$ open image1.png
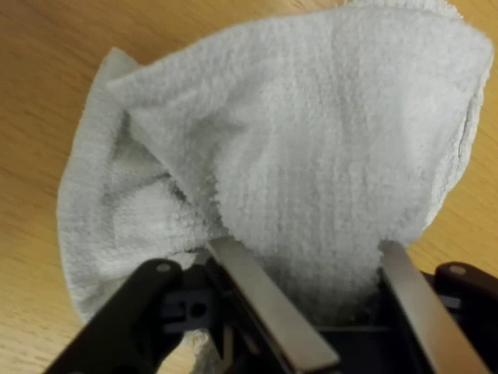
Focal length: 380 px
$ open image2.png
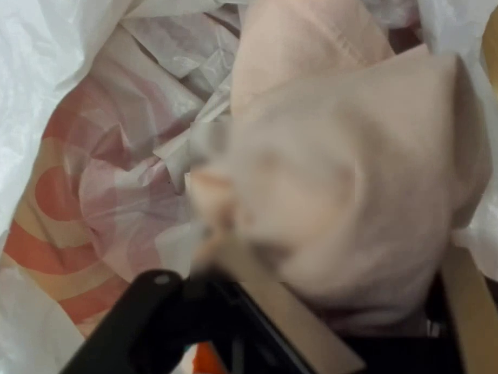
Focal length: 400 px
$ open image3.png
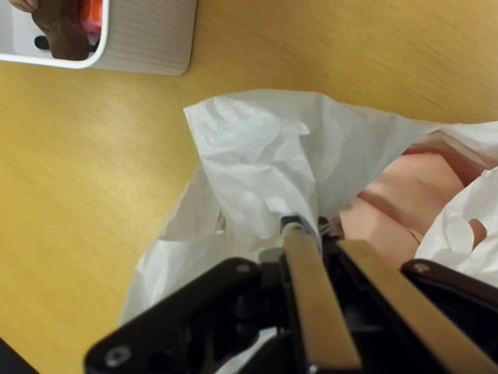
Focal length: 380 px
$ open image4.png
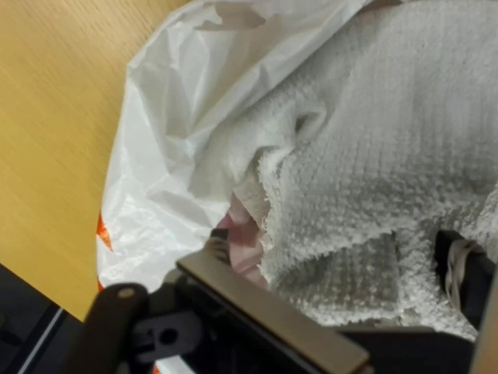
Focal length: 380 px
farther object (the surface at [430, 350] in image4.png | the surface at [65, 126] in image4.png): The surface at [65, 126] in image4.png.
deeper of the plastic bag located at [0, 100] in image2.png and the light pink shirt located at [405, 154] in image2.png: The plastic bag.
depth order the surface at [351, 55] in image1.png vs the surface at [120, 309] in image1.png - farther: The surface at [351, 55] in image1.png.
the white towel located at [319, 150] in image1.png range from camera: 12.9 cm.
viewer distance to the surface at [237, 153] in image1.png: 13.3 cm.
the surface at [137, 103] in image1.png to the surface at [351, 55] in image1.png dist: 7.7 cm.
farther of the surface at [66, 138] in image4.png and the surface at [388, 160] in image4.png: The surface at [66, 138] in image4.png.
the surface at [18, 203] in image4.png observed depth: 36.8 cm.
